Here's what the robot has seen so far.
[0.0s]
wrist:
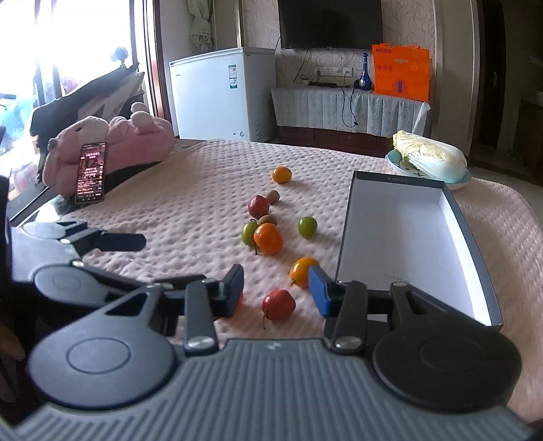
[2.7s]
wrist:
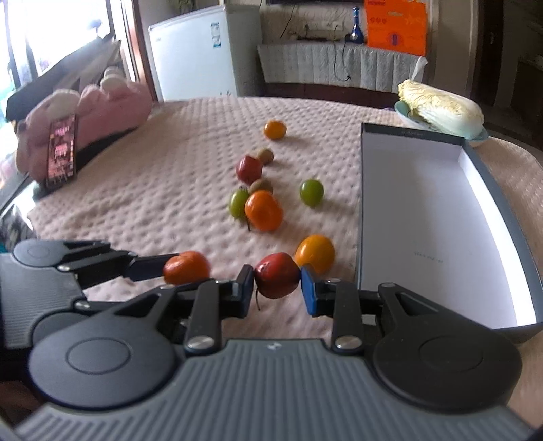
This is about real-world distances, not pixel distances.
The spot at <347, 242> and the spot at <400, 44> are 1.657 m apart.
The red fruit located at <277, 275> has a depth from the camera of 0.133 m.
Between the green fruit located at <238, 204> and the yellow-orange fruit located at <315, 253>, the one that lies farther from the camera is the green fruit.
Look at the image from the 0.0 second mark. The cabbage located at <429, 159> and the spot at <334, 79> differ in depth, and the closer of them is the cabbage located at <429, 159>.
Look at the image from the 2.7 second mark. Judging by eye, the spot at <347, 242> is 0.233 m from the camera.
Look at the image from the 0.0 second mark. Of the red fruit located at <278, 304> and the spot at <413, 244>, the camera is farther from the spot at <413, 244>.
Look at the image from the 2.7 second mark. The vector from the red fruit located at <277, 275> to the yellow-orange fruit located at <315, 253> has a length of 0.071 m.
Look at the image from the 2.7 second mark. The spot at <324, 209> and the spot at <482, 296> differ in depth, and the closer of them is the spot at <482, 296>.
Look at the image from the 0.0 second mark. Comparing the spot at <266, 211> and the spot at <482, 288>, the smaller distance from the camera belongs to the spot at <482, 288>.
